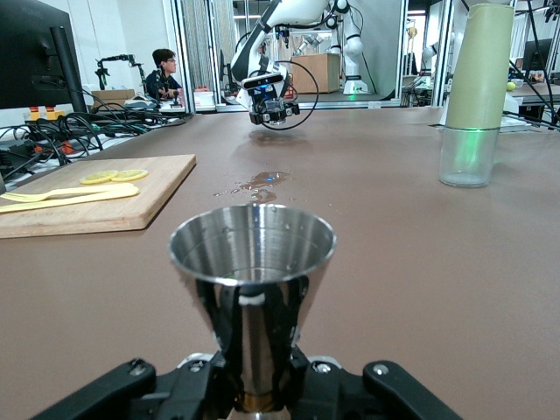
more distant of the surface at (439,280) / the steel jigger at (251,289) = The surface at (439,280).
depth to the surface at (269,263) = 127 mm.
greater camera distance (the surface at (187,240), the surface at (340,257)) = The surface at (340,257).
